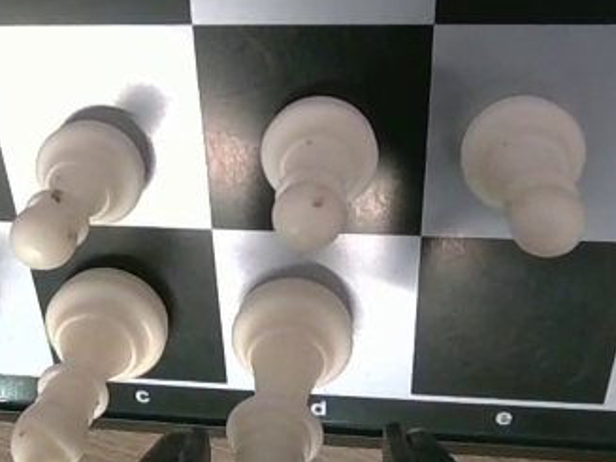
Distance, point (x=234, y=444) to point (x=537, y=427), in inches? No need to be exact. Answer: Roughly 2 in in a straight line.
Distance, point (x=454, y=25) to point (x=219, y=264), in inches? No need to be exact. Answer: Roughly 2 in in a straight line.
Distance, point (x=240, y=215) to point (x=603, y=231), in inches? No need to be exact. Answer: Roughly 2 in in a straight line.
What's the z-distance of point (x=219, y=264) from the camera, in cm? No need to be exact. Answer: Around 12 cm.
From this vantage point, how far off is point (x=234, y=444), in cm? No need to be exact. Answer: 10 cm, roughly.
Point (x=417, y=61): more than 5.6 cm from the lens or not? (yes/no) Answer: Yes.
